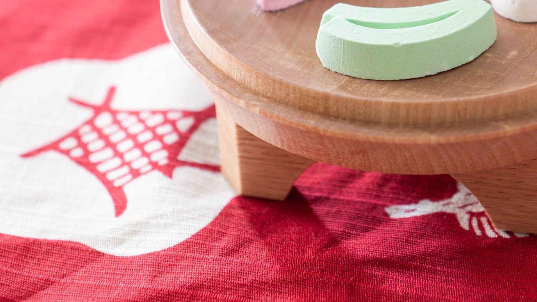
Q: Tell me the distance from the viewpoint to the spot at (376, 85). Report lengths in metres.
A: 0.25
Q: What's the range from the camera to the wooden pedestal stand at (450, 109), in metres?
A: 0.24
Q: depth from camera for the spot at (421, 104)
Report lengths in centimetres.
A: 24
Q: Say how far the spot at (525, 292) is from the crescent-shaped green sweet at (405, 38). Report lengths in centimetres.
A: 6
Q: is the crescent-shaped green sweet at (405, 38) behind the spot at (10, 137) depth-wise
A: Nope.
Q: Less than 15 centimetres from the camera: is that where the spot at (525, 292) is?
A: Nope.
